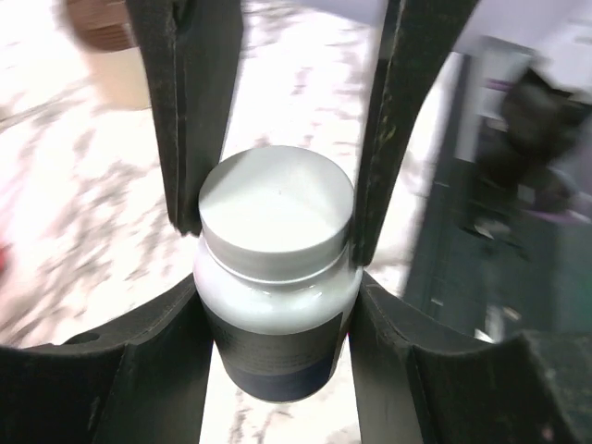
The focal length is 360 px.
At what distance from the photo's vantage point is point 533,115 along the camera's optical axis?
344 millimetres

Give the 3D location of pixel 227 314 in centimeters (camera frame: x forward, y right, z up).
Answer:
(9.4, -1.9, -2.3)

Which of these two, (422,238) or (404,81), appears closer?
(404,81)

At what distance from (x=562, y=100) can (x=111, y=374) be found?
399mm

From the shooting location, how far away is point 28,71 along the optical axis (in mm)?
475

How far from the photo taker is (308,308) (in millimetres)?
92

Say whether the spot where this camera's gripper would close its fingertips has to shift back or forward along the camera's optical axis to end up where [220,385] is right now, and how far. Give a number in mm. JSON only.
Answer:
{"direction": "forward", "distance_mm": 158}

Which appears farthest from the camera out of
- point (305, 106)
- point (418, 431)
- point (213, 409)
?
point (305, 106)

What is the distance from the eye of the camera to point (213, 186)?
0.09 meters

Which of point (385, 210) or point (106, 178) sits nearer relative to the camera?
point (385, 210)

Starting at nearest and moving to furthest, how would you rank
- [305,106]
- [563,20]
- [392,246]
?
[392,246]
[305,106]
[563,20]

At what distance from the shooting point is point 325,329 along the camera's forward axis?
0.327 ft

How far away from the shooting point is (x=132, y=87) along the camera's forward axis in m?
0.43

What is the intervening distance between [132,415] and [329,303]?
1.97 inches

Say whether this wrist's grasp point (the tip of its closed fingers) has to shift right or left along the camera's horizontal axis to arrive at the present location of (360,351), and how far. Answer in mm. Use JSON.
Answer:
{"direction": "right", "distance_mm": 25}

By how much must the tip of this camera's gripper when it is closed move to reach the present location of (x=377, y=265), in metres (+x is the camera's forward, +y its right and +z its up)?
(0.232, 0.090, -0.022)

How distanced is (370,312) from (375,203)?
3.1 centimetres

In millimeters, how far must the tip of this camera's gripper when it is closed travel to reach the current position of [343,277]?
57

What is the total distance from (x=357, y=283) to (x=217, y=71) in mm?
65

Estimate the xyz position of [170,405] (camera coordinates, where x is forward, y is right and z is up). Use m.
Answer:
(0.089, -0.032, -0.044)

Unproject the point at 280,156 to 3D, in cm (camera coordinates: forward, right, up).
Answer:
(9.6, -0.5, 1.8)

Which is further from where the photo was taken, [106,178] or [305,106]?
[305,106]

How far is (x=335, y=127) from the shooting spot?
0.48m

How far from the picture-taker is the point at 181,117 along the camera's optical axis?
73mm

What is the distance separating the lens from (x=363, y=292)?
0.356ft

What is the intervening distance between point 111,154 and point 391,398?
43.5cm

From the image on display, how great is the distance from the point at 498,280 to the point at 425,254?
0.262ft
